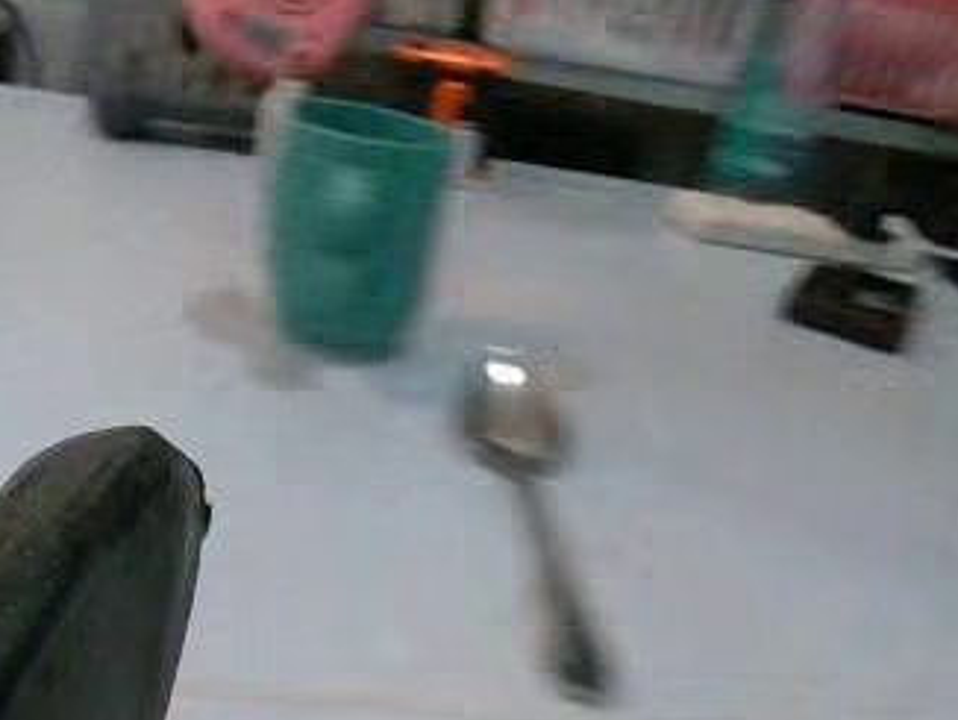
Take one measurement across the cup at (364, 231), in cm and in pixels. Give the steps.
Actual span ≈ 6.8 cm
Endpoints: (267, 208), (433, 247)
Apparent span = √((433 − 267)² + (247 − 208)²) = 171 px
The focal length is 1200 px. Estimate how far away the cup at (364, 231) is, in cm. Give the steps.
Distance from the camera = focal length × actual span / apparent span = 1200 × 6.8 / 171 = 47.7 cm
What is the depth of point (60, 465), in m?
0.087
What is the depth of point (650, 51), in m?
0.934
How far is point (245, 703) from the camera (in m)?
0.288
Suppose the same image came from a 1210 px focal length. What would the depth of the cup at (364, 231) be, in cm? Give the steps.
Distance from the camera = focal length × actual span / apparent span = 1210 × 6.8 / 171 = 48.1 cm
